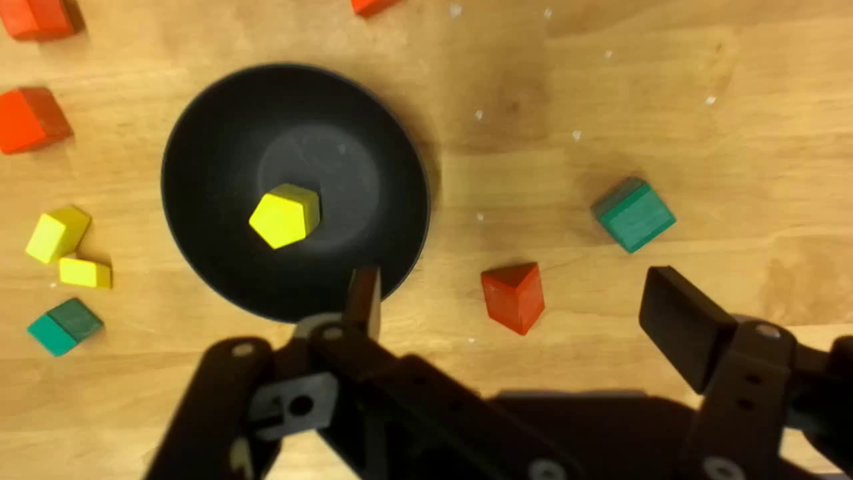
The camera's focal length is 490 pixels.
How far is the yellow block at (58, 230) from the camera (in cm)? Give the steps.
True size: about 4.6 cm
Edge pixels: (42, 261), (72, 206)
Size in the image = sqrt((72 - 42)^2 + (261 - 206)^2) = 63 px
Depth = focal length * true size / size in the image = 490 * 4.6 / 63 = 35.8 cm
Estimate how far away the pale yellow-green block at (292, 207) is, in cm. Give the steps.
True size: about 4.7 cm
Edge pixels: (263, 238), (310, 190)
Size in the image = sqrt((310 - 263)^2 + (238 - 190)^2) = 67 px
Depth = focal length * true size / size in the image = 490 * 4.7 / 67 = 34.4 cm
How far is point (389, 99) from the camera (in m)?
0.353
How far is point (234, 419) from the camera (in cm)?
8.6
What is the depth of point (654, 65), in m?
0.341
